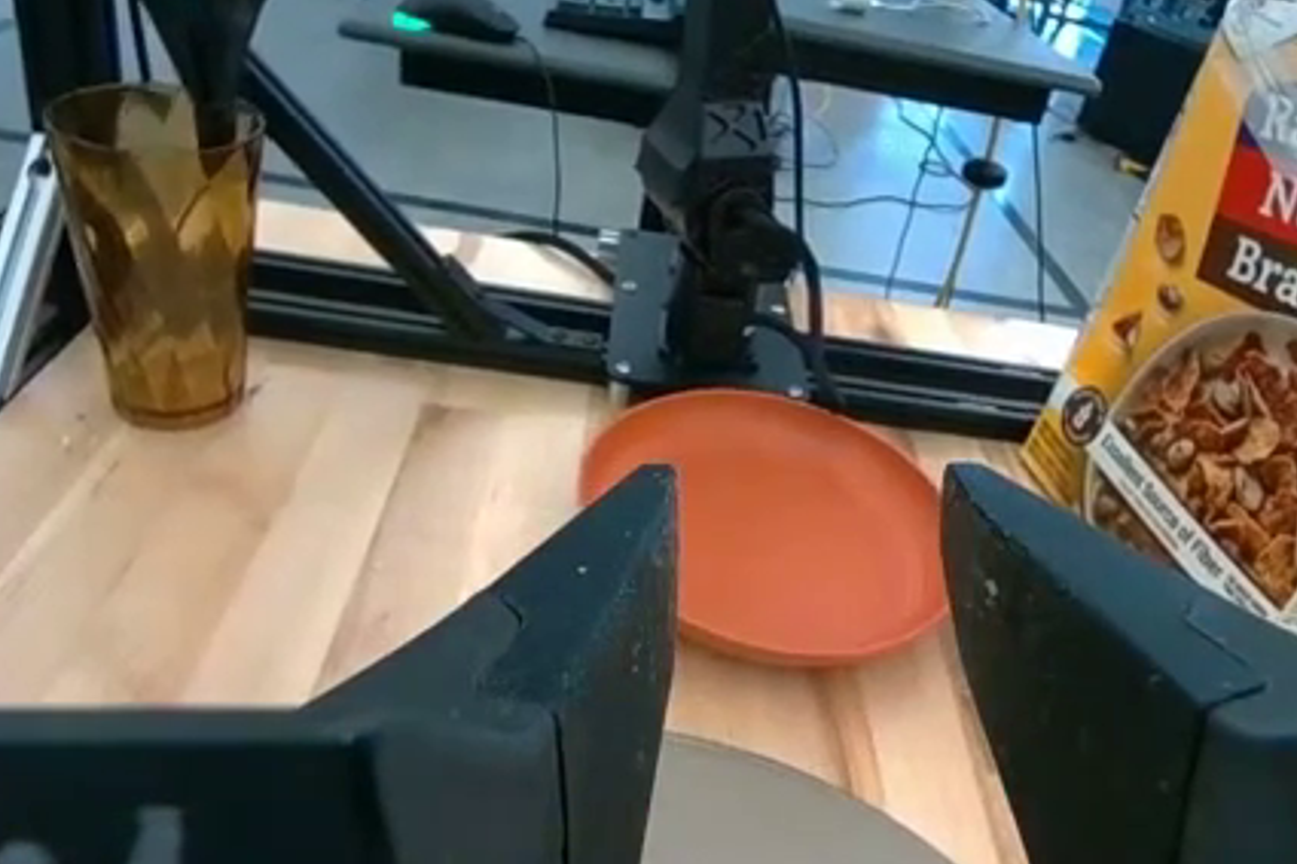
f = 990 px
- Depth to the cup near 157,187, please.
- 44.6 centimetres
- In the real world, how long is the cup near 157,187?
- 16.9 centimetres
